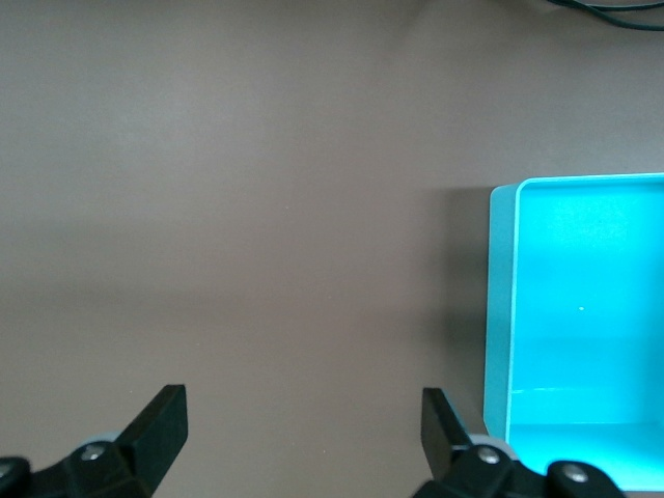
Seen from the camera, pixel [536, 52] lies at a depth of 17.0 in.
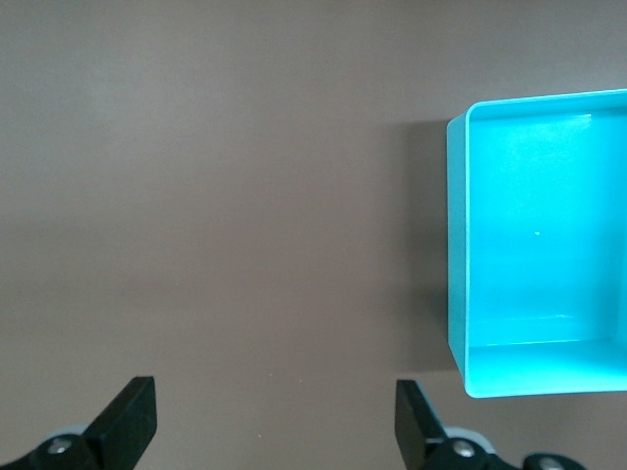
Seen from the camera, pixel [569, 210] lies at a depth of 20.1 in.
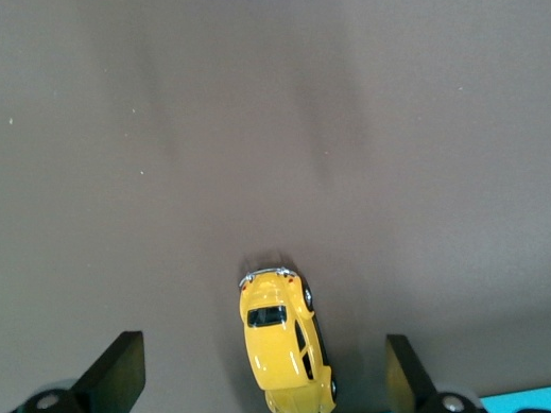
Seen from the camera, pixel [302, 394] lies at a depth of 10.5 in.
